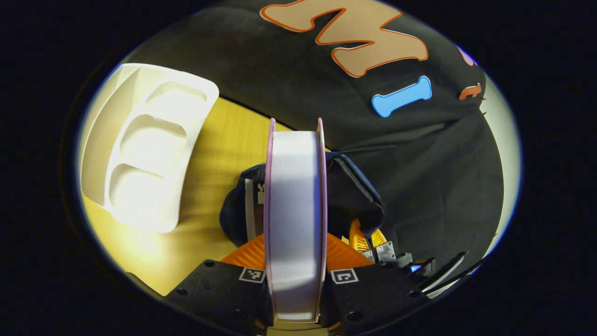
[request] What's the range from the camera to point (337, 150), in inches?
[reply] 32.2 in.
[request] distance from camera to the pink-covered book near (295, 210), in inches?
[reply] 3.6 in.
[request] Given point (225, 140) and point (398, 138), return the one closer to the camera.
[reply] Point (225, 140).
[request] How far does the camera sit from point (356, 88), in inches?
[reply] 13.8 in.
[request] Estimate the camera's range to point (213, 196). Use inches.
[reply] 12.0 in.
